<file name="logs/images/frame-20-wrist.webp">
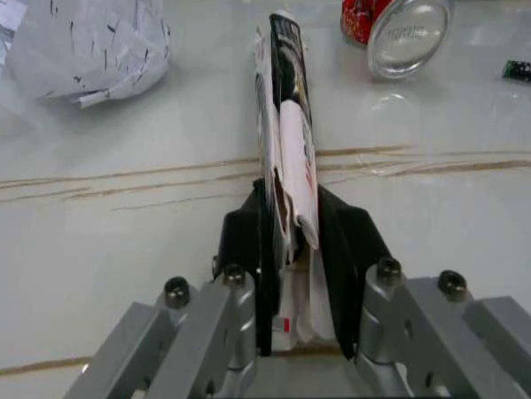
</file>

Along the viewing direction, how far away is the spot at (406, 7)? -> roughly 17.7 cm
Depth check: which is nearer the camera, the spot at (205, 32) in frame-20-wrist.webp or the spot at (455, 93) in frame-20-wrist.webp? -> the spot at (455, 93) in frame-20-wrist.webp
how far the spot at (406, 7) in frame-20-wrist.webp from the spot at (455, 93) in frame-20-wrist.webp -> roughly 5.9 cm
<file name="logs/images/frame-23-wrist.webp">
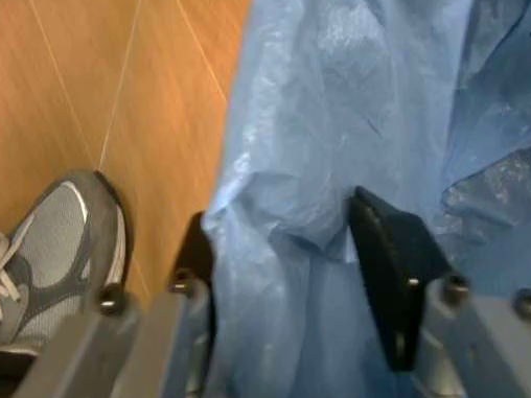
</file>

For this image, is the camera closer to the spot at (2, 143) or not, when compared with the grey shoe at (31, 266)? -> no
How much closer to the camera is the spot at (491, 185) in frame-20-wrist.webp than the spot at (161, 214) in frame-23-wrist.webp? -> 17.9 cm
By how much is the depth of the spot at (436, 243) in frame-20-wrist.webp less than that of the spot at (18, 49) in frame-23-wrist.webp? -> 25.0 cm
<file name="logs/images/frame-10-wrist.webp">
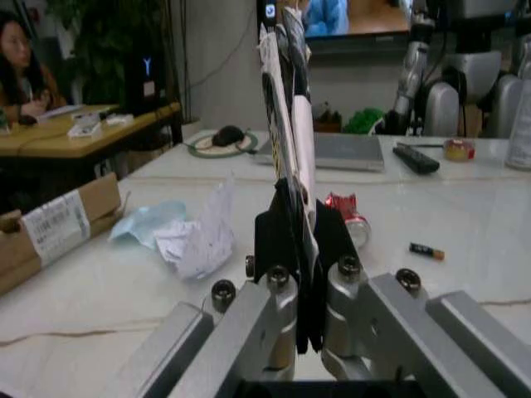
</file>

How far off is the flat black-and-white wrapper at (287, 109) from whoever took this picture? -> roughly 12.9 cm
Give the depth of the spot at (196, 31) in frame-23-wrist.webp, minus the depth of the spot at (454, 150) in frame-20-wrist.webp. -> 17.6 cm
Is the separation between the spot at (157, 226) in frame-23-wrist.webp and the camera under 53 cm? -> yes
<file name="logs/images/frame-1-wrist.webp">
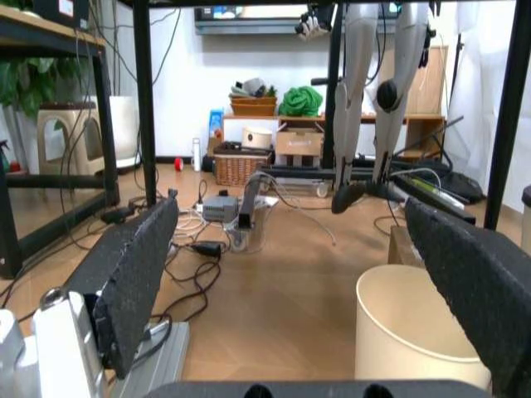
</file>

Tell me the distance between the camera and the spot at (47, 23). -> roughly 111.5 cm
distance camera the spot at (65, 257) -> roughly 112.8 cm
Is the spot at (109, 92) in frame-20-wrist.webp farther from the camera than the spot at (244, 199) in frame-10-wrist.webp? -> no
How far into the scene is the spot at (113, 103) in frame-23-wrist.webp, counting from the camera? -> roughly 34.0 cm
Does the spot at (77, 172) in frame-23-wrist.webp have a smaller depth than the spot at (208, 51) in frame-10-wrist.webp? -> yes
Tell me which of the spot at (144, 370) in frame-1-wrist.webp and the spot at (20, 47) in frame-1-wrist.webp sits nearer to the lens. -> the spot at (144, 370) in frame-1-wrist.webp
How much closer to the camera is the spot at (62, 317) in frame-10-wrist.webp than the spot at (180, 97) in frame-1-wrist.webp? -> 219.8 cm
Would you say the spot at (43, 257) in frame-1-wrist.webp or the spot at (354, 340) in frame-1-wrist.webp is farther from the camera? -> the spot at (43, 257) in frame-1-wrist.webp
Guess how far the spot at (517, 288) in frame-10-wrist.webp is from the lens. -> roughly 31.8 cm
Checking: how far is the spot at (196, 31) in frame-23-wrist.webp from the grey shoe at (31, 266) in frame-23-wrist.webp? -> roughly 21.2 cm
